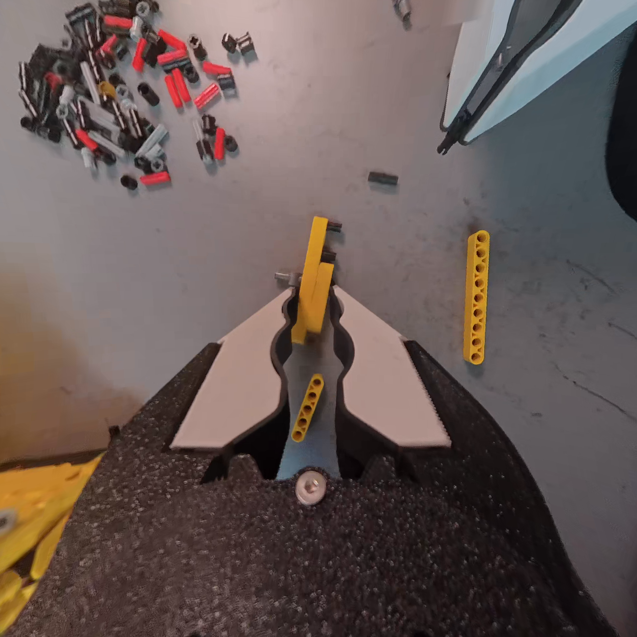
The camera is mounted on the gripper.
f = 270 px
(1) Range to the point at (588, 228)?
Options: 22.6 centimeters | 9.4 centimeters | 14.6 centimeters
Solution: 14.6 centimeters
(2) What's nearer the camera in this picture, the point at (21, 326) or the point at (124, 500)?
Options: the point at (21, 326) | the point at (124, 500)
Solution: the point at (124, 500)
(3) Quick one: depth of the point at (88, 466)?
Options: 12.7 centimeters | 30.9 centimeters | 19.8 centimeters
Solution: 12.7 centimeters
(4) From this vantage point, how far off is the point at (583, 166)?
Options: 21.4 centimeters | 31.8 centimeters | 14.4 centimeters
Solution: 14.4 centimeters
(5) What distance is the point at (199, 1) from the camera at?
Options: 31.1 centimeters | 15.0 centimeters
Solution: 15.0 centimeters
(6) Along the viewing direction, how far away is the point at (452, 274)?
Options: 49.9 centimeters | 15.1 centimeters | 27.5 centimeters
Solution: 15.1 centimeters
